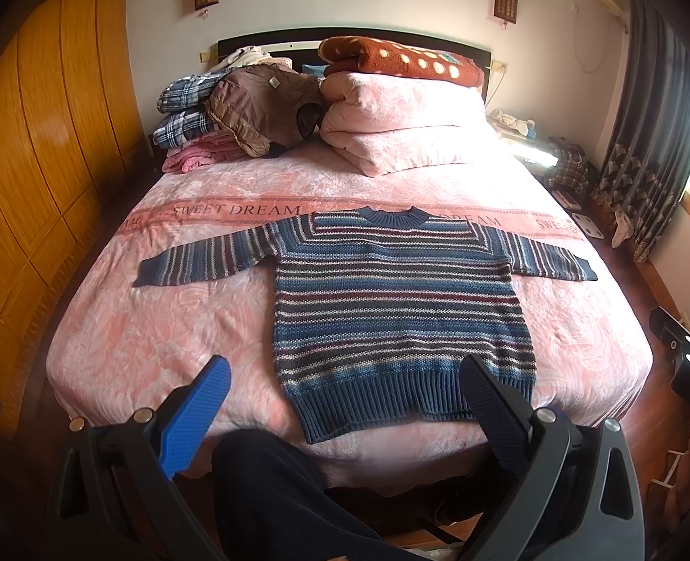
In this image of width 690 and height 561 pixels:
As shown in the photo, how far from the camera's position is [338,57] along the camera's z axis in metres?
0.761

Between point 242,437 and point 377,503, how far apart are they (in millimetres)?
623

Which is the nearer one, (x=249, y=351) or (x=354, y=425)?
(x=354, y=425)

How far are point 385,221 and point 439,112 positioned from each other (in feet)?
1.659

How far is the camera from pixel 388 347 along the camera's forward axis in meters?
0.455

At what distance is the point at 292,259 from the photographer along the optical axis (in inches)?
23.03

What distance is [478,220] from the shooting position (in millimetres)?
752

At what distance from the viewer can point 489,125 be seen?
1.476 m

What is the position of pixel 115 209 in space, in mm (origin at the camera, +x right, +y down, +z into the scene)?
(-1665, -519, 1451)

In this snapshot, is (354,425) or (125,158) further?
(125,158)

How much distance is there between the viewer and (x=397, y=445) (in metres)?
0.360

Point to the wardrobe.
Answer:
(41, 165)

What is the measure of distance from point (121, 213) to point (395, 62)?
1868mm

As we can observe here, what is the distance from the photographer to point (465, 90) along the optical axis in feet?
2.670

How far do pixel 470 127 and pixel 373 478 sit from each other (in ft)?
4.137

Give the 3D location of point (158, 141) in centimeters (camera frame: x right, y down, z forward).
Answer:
(-75.5, -56.3, 83.0)

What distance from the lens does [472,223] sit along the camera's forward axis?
72.0 centimetres

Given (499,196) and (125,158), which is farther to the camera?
(125,158)
